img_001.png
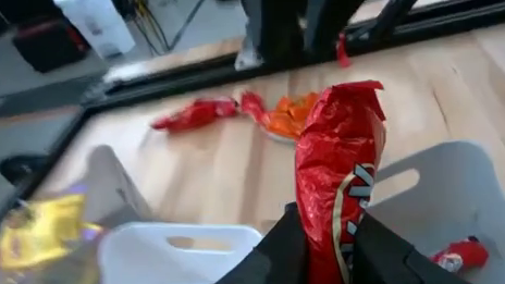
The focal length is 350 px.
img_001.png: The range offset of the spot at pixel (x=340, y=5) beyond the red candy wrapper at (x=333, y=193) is 3.1 inches.
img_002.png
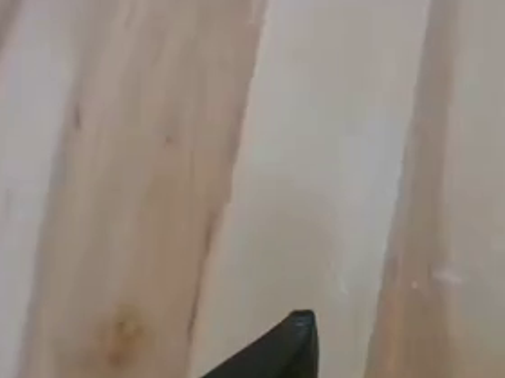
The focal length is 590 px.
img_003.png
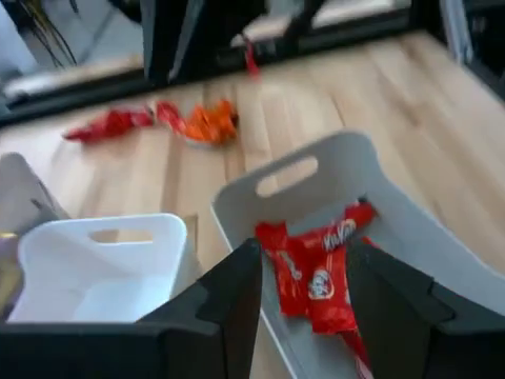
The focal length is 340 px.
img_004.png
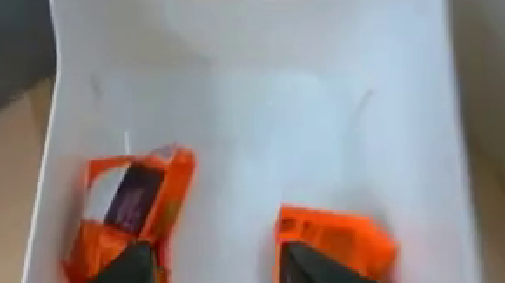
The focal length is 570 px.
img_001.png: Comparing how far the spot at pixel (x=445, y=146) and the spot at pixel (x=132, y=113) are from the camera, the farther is the spot at pixel (x=132, y=113).
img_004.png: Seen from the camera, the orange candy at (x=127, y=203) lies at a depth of 8.4 inches.
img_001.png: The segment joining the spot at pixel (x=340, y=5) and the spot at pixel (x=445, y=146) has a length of 5.4 inches.
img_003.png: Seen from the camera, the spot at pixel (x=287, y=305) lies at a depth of 9.8 inches.
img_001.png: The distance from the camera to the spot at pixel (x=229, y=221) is 14.0 inches.
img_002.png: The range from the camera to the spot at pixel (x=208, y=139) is 6.3 inches.
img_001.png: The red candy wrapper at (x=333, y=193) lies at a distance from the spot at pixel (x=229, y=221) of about 11.2 inches.
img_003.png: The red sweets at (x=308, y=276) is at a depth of 10.4 inches.
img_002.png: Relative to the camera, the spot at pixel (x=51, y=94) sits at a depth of 6.3 inches.
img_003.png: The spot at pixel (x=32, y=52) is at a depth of 125.1 inches.
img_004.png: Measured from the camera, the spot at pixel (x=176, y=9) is 9.5 inches away.
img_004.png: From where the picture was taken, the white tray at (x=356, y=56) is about 10.3 inches away.
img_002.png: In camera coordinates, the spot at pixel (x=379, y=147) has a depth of 6.2 inches.
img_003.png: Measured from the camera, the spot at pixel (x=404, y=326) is 2.6 inches away.
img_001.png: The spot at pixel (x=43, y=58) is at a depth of 144.6 inches.
